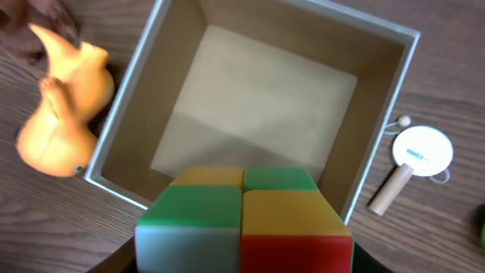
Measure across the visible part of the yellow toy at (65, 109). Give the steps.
Physical size ≈ 13.0 cm
Endpoints: (58, 176), (72, 46)
Apparent size = √((72 − 58)² + (176 − 46)²) = 131 px
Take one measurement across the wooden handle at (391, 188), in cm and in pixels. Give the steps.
Physical size ≈ 5.9 cm
Endpoints: (374, 212), (409, 165)
Apparent size = √((409 − 374)² + (212 − 165)²) = 59 px
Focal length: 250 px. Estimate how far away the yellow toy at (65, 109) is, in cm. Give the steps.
Depth = focal length × physical size / apparent size = 250 × 13.0 / 131 = 24.8 cm
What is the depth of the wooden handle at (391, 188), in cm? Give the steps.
Depth = focal length × physical size / apparent size = 250 × 5.9 / 59 = 25.0 cm
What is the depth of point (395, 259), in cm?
25.6
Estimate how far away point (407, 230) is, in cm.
25.6
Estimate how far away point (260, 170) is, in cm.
10.3
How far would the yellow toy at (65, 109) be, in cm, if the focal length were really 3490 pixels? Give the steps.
Depth = focal length × physical size / apparent size = 3490 × 13.0 / 131 = 346.3 cm
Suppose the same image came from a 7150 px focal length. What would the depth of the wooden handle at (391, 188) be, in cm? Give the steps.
Depth = focal length × physical size / apparent size = 7150 × 5.9 / 59 = 715.0 cm
